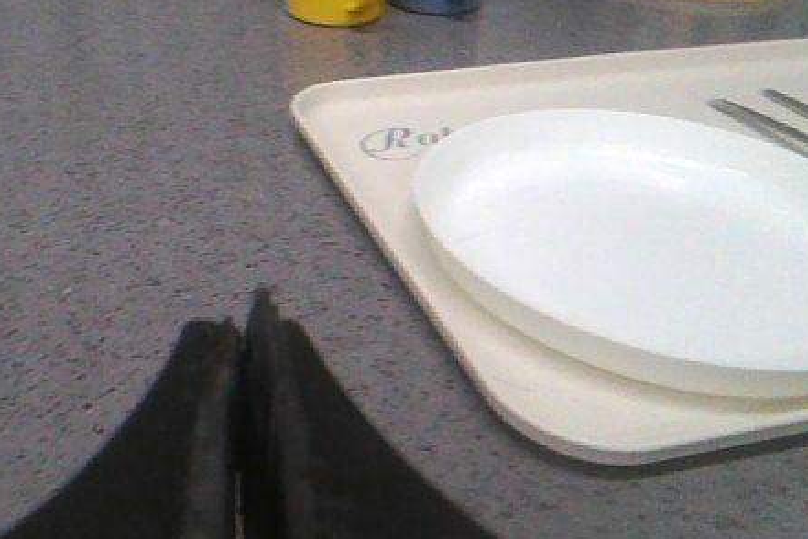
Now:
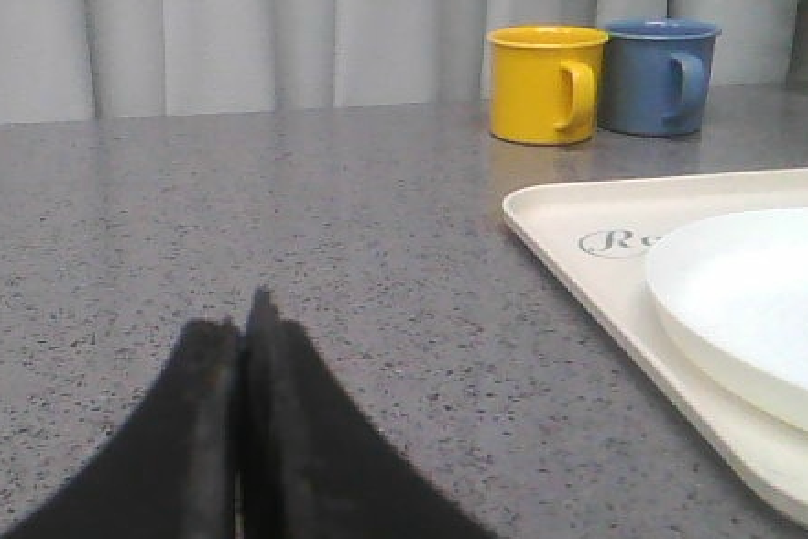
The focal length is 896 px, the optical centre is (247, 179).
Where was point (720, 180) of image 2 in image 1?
[491, 71]
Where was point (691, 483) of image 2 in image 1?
[444, 401]
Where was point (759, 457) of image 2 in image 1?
[502, 370]
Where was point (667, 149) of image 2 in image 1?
[449, 30]
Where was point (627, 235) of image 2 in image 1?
[405, 133]
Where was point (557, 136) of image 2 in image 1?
[349, 17]
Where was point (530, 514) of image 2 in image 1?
hidden
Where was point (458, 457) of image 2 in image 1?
hidden
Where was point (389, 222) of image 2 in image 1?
[183, 123]
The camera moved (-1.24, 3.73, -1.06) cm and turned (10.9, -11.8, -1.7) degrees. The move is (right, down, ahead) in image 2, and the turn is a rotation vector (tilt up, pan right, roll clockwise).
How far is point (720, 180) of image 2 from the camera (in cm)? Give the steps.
Same point in image 1: (491, 71)
Lens distortion: small
With the camera's turn undone = (491, 71) rotated by (-10.9, 11.8, 1.7) degrees = (704, 252)
Disparity in y = 252 - 180 = 72 px
Pixels from centre = 252 - 179 = 73 px
Depth = (focal length × move down - pixels from centre × move ahead) / disparity = (896 × 3.73 - 73 × (-1.06)) / 72 = (3342.08 - (-77.38)) / 72 = 3419.46 / 72 = 47.5 cm
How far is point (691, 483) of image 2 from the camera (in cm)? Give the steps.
Same point in image 1: (444, 401)
Lens distortion: small
With the camera's turn undone = (444, 401) rotated by (-10.9, 11.8, 1.7) degrees = (663, 628)
Disparity in y = 628 - 483 = 145 px
Pixels from centre = 628 - 179 = 449 px
Depth = (focal length × move down - pixels from centre × move ahead) / disparity = (896 × 3.73 - 449 × (-1.06)) / 145 = (3342.08 - (-475.94)) / 145 = 3818.02 / 145 = 26.3 cm
